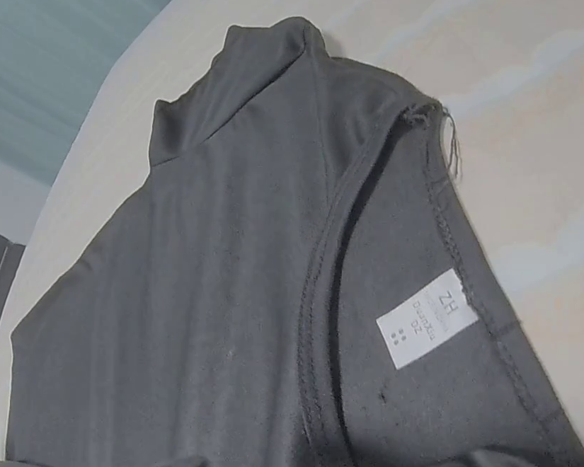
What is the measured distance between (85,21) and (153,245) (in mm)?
1787

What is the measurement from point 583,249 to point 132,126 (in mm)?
547

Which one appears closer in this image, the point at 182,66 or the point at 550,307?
the point at 550,307

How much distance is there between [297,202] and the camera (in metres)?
0.174

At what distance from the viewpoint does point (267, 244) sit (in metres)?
0.177

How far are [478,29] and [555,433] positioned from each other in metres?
0.175

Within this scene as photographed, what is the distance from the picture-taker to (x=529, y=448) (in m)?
0.072

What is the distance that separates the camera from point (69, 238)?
19.69 inches

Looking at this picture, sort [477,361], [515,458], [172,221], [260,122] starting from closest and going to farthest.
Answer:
1. [515,458]
2. [477,361]
3. [260,122]
4. [172,221]

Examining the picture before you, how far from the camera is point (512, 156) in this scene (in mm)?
117

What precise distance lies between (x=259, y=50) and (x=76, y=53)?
6.077ft

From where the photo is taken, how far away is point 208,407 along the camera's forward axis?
0.155 meters

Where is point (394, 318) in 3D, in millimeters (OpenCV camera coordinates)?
(35, 29, 119)

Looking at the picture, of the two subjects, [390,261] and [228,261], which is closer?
[390,261]

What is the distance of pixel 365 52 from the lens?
0.203 meters

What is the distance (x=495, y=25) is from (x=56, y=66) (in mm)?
2147

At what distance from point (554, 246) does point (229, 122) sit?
0.223 m

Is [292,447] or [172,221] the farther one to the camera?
[172,221]

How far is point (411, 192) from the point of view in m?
0.136

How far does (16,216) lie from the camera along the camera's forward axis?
2.136 m

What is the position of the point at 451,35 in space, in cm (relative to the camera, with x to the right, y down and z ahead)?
(7.7, -10.1, 16.4)

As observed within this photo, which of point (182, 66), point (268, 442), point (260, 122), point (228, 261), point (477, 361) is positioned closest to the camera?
point (477, 361)

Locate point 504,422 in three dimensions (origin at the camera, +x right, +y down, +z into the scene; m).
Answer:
(0.057, 0.050, 0.081)
